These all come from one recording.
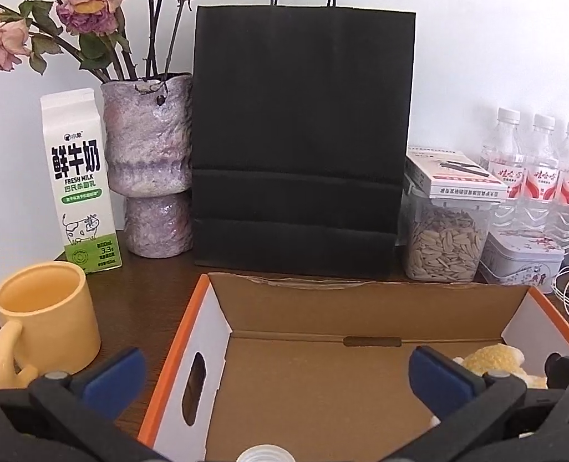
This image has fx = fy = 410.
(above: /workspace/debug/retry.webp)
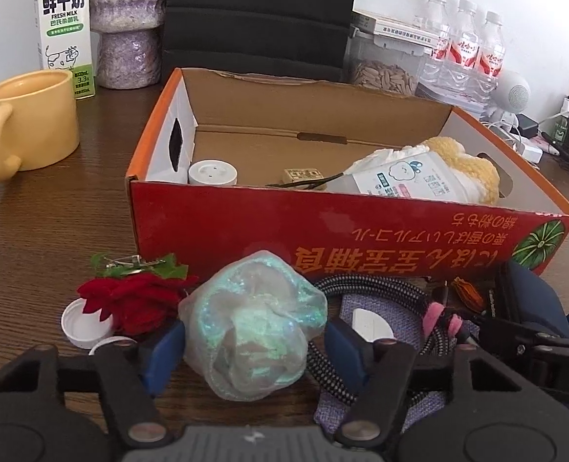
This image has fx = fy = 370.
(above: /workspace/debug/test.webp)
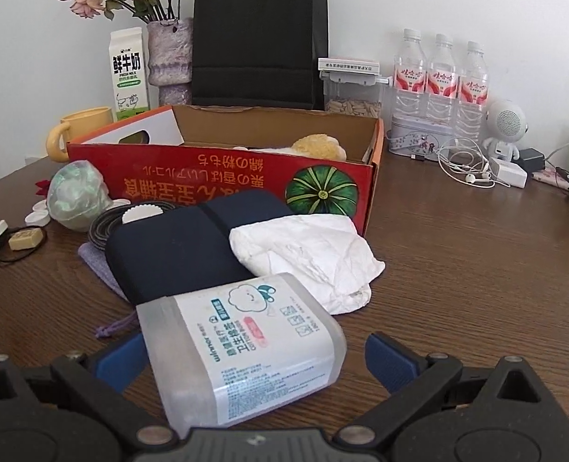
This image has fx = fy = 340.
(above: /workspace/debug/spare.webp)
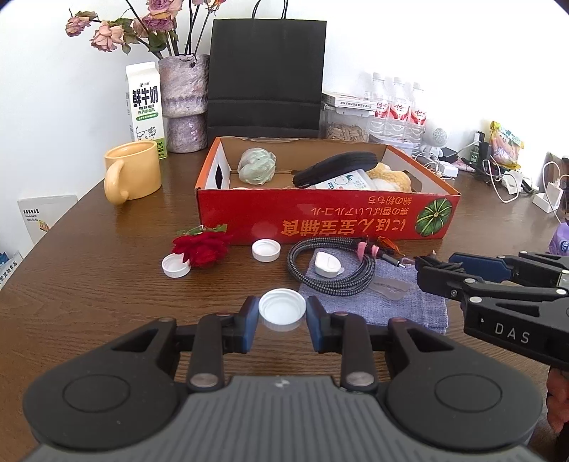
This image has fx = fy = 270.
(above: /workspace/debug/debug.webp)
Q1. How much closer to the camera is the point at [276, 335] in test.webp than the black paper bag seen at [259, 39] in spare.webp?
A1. 43 cm.

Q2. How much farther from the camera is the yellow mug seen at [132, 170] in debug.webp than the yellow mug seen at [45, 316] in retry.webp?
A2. 6 cm.

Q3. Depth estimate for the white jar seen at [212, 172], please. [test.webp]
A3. 30 cm.

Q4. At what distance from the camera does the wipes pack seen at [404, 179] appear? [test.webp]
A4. 23 cm.

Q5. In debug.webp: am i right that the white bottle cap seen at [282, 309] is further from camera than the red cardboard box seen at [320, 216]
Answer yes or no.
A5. No.

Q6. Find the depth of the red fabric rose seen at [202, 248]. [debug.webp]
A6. 24 cm.

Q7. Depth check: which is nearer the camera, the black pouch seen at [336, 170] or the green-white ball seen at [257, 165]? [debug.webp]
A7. The black pouch.

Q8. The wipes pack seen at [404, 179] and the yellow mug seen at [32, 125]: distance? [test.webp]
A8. 31 cm.

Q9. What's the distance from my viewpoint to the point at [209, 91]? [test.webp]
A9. 35 cm.

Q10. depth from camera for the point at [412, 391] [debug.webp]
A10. 5 cm.

